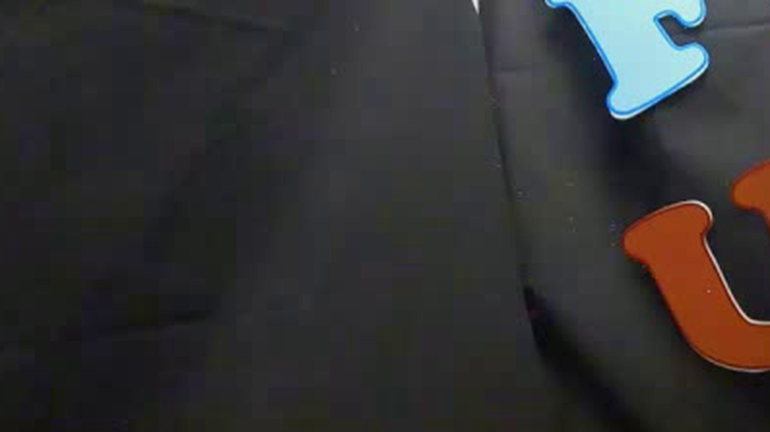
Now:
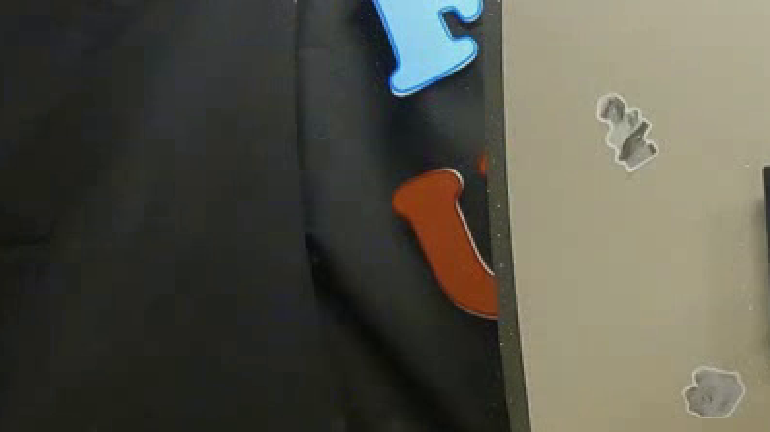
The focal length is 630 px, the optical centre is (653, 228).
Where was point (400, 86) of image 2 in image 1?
[620, 107]
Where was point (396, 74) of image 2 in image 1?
[614, 94]
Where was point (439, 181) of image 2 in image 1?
[679, 216]
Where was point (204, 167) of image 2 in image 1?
[395, 215]
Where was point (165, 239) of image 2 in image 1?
[353, 303]
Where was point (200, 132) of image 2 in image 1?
[386, 173]
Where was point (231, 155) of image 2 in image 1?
[428, 199]
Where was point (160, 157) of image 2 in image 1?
[336, 206]
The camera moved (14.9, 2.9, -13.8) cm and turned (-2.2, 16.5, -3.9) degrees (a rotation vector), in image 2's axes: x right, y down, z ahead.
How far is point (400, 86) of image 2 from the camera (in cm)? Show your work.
Same point in image 1: (620, 107)
Lens distortion: too large to triangulate
Depth by eye ~ 101.2 cm
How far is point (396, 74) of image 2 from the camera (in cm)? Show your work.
Same point in image 1: (614, 94)
Lens distortion: too large to triangulate
Depth by eye ~ 100.9 cm
